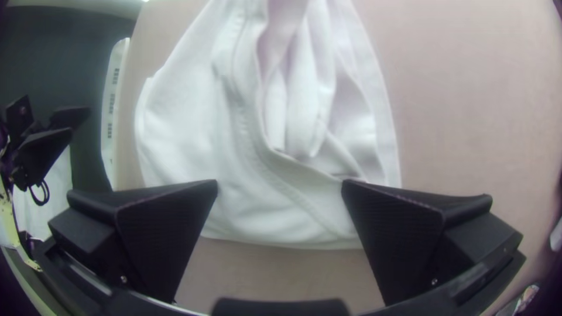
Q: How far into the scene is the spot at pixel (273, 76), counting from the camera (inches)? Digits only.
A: 4.0
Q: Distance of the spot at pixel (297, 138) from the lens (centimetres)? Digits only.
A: 10.0
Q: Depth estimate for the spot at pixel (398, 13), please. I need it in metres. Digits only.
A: 0.101
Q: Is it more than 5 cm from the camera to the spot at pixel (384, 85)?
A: yes
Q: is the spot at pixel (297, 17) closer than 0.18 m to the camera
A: yes
